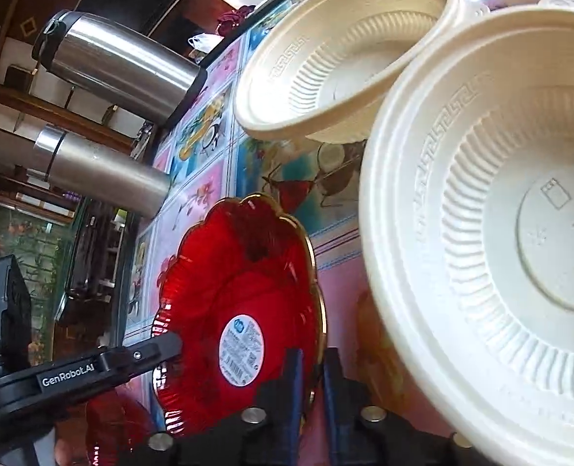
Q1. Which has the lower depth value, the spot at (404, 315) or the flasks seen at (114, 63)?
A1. spot at (404, 315)

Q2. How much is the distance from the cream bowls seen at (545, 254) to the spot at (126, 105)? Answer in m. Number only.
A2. 0.526

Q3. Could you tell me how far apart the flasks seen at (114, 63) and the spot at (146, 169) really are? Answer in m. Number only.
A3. 0.203

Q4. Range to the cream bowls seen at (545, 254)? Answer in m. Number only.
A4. 0.077

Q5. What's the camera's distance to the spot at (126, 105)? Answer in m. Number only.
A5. 0.407

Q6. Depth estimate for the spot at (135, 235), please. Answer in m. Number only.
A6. 0.394

